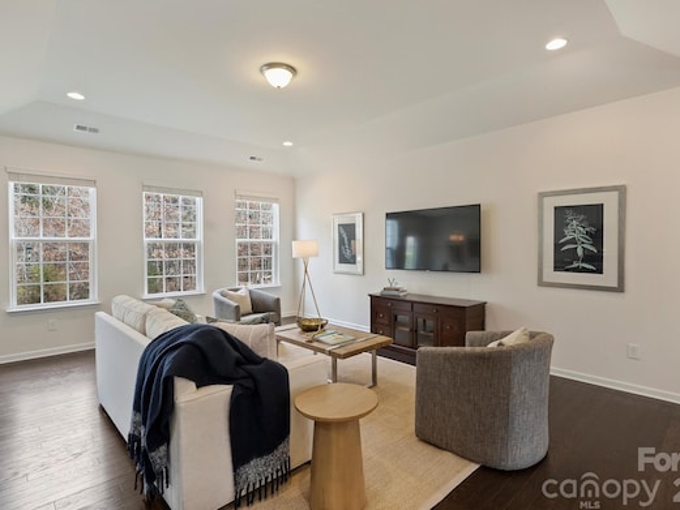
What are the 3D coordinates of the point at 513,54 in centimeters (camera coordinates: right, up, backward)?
(136, 157, -277)

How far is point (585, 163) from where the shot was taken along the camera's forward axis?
11.6 feet

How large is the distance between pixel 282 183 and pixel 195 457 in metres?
5.67

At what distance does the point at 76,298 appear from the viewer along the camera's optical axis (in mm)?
5073

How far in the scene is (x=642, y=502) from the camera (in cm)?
196

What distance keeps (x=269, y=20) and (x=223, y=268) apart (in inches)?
177

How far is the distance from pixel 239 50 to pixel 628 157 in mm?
3511

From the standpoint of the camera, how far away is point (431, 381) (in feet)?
8.24

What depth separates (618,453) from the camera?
239 cm

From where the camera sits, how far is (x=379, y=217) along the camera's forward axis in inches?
219

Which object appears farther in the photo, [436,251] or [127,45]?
[436,251]

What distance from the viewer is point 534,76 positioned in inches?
126

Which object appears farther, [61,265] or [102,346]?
[61,265]

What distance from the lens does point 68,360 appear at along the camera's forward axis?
464 cm

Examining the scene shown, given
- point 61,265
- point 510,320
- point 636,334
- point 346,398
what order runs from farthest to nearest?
point 61,265 > point 510,320 > point 636,334 > point 346,398

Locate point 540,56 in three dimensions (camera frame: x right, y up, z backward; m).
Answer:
(1.60, 1.58, -2.82)

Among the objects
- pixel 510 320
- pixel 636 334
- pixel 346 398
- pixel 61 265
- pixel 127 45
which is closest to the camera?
pixel 346 398

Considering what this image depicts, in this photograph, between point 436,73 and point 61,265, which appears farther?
point 61,265

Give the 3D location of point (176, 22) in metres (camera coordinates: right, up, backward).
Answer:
(-1.07, 1.54, -2.45)

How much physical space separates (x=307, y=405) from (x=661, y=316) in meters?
3.23

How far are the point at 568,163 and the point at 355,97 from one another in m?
2.27

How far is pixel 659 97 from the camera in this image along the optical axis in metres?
3.08

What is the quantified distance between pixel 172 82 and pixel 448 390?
11.4 feet
